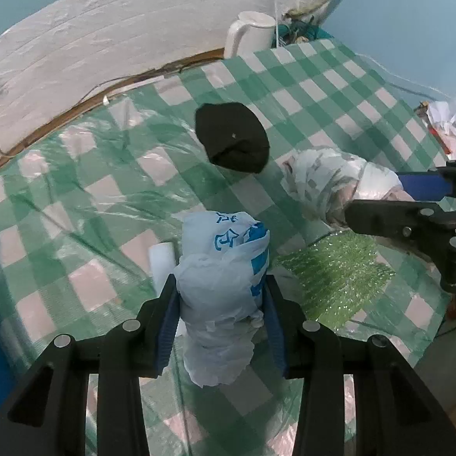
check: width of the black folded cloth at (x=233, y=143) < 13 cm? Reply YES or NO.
YES.
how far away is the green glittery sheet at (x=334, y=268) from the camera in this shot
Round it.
19 cm or so.
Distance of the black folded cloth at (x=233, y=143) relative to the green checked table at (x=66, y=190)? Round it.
About 15 cm apart.
